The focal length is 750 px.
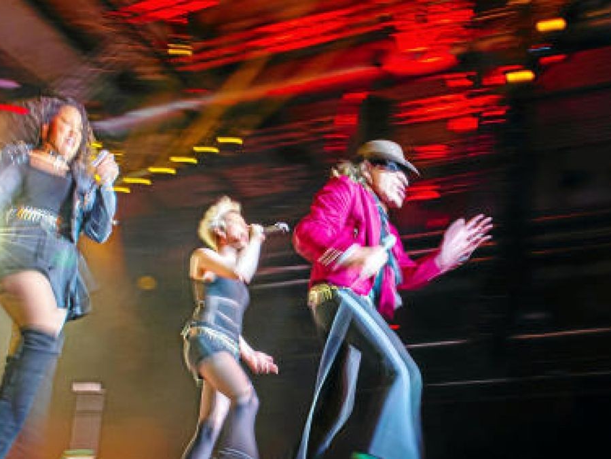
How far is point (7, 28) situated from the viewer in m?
4.98

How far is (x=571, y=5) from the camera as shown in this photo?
435 centimetres

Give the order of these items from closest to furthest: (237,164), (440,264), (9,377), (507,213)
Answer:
(9,377) < (440,264) < (507,213) < (237,164)

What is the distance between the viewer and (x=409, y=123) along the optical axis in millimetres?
4750

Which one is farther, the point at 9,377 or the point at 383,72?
the point at 383,72

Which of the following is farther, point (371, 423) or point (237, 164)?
point (237, 164)

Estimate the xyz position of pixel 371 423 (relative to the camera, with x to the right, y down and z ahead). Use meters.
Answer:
(0.27, 0.80, 3.12)

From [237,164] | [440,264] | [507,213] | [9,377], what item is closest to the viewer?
[9,377]

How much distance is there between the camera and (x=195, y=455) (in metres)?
3.37

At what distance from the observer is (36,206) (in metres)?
3.14

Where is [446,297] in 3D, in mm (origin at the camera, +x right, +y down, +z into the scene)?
(805, 388, 4320)

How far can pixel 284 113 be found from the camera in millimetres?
5092

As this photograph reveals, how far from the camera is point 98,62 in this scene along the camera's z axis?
539 centimetres

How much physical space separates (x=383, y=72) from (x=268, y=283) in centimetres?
154

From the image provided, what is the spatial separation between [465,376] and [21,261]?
237cm

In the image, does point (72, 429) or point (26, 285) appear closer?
point (26, 285)

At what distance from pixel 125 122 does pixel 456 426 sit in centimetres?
305

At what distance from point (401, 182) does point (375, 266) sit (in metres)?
0.66

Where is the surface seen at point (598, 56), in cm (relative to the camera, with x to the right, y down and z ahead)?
(169, -99, 437)

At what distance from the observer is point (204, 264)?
142 inches

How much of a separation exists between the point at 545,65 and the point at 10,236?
10.2ft

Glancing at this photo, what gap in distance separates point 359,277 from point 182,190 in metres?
2.02

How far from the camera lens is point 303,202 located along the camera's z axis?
15.8 ft
